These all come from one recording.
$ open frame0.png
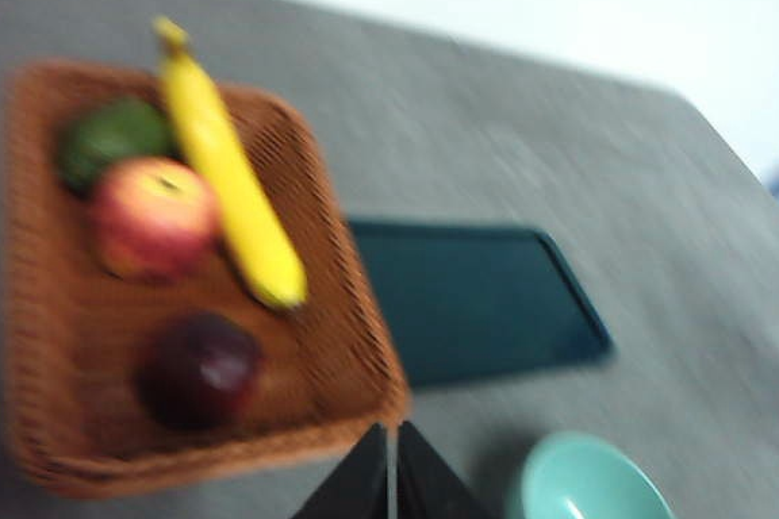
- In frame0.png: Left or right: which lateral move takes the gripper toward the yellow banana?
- Left
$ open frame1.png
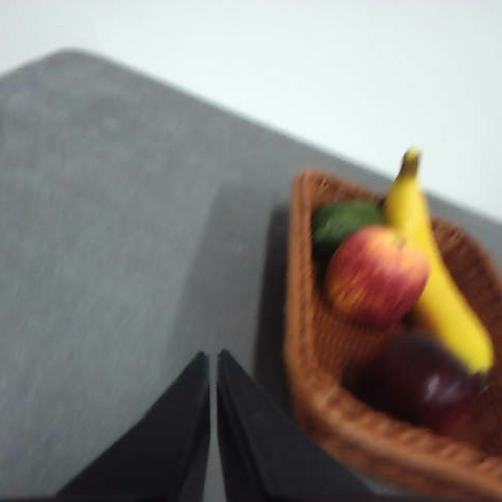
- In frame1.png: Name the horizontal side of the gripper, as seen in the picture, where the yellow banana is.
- Right
